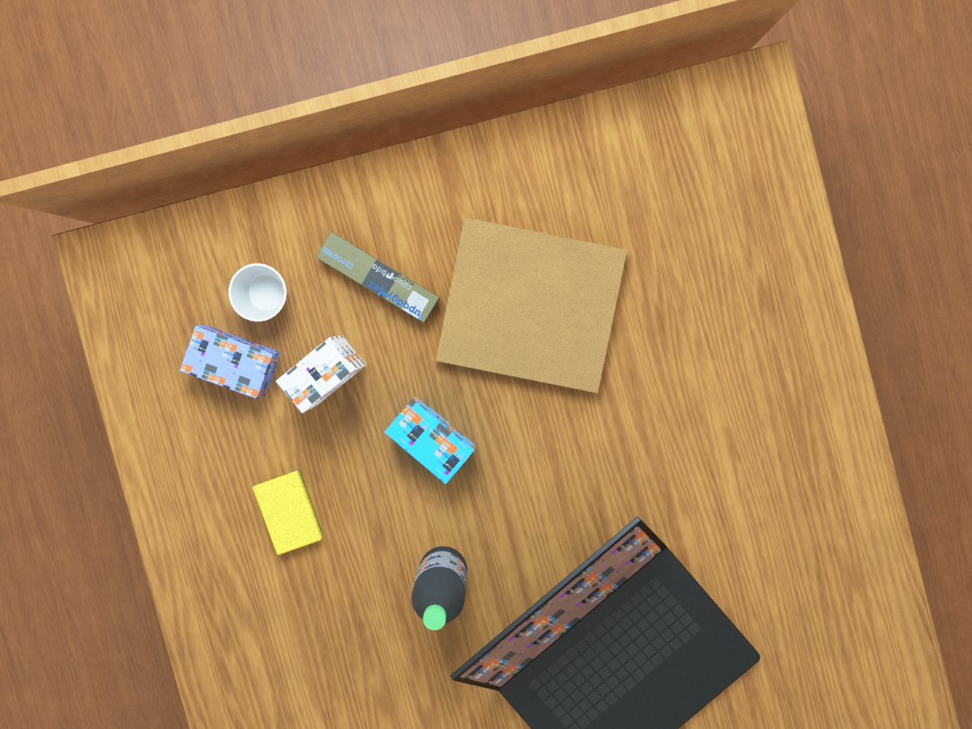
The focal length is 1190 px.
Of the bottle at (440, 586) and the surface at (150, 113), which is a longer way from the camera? That would be the surface at (150, 113).
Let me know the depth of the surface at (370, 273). 1.82 meters.
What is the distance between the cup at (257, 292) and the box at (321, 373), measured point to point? Around 0.23 meters, point to point.
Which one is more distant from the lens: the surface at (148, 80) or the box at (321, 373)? The surface at (148, 80).
